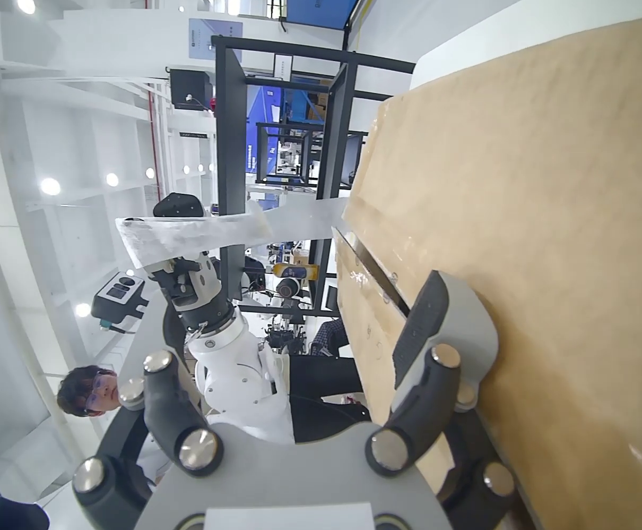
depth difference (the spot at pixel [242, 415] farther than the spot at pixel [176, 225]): 5.4 inches.
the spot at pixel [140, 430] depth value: 2.7 inches.
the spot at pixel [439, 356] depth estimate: 2.9 inches.
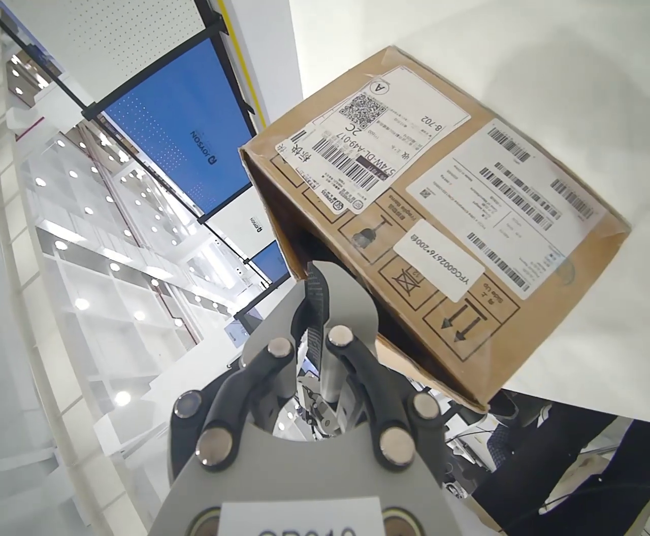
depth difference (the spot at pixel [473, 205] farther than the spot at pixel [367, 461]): 3.9 inches.
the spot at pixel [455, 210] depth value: 6.1 inches.
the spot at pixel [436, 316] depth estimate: 5.5 inches.
